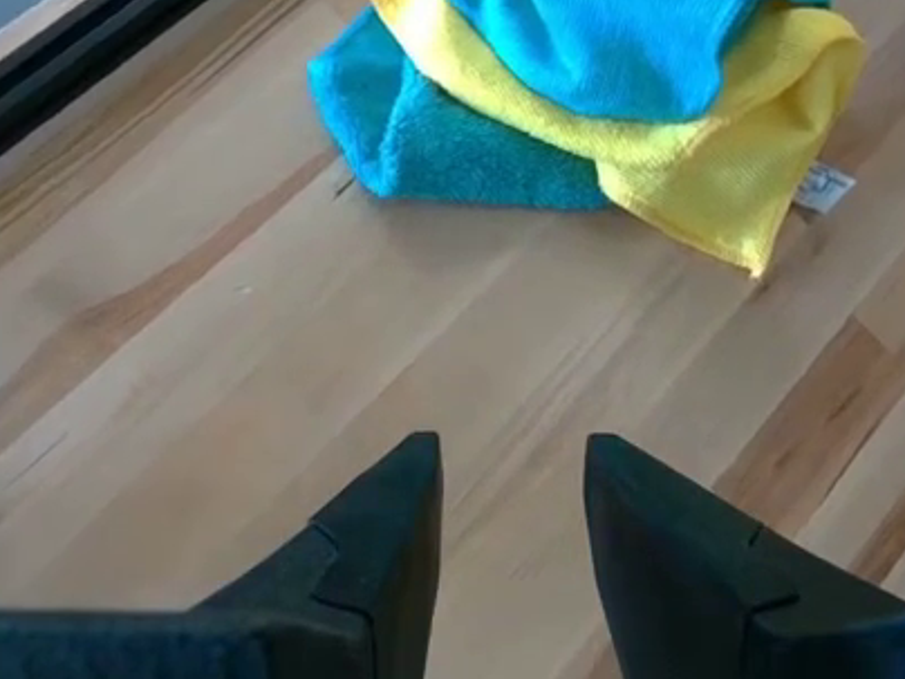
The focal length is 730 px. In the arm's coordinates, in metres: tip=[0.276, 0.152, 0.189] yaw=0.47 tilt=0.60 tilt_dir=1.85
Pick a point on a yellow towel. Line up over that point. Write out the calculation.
Yellow towel: at (702, 173)
Spot straight below the gripper: (421, 503)
Gap right in the image ≈ 0.120 m
Gap up in the image ≈ 0.140 m
Image right, in the arm's axes = (cos(yaw), sin(yaw)) = (cos(0.47), sin(0.47)) = (0.892, 0.453)
Image up, in the arm's axes = (-sin(yaw), cos(yaw)) = (-0.453, 0.892)
Move = gap right * image right + gap up * image up = 0.120 * (0.892, 0.453) + 0.140 * (-0.453, 0.892) = (0.044, 0.179) m
Goal = tip + move = (0.276, 0.152) + (0.044, 0.179) = (0.320, 0.331) m
Distance to move = sqrt(0.044^2 + 0.179^2) = 0.184 m
Lined up to begin with (within 0.02 m)? 0.184 >= 0.02, so no
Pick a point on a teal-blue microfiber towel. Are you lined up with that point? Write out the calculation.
Teal-blue microfiber towel: at (608, 14)
Spot straight below the gripper: (421, 503)
Gap right in the image ≈ 0.066 m
Gap up in the image ≈ 0.183 m
Image right, in the arm's axes = (cos(yaw), sin(yaw)) = (cos(0.47), sin(0.47)) = (0.892, 0.453)
Image up, in the arm's axes = (-sin(yaw), cos(yaw)) = (-0.453, 0.892)
Move = gap right * image right + gap up * image up = 0.066 * (0.892, 0.453) + 0.183 * (-0.453, 0.892) = (-0.024, 0.193) m
Goal = tip + move = (0.276, 0.152) + (-0.024, 0.193) = (0.252, 0.345) m
Distance to move = sqrt((-0.024)^2 + 0.193^2) = 0.194 m
Lined up (within 0.02 m)? 0.194 >= 0.02, so no
